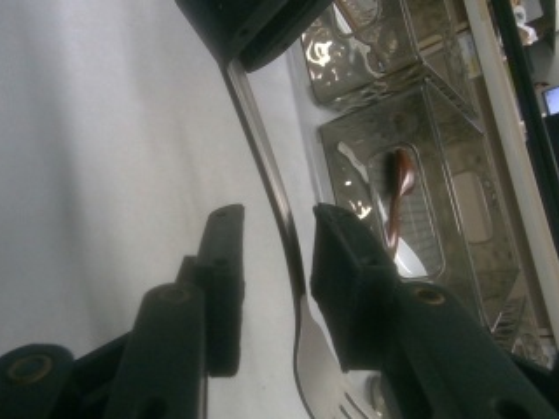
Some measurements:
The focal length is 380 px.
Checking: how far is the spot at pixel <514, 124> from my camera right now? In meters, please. 1.503
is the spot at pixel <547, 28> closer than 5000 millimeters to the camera yes
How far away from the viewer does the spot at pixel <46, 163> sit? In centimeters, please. 11.4
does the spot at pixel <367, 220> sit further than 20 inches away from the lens no
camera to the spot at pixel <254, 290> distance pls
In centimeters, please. 18.3
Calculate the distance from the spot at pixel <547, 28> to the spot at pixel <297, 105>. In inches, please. 124.2
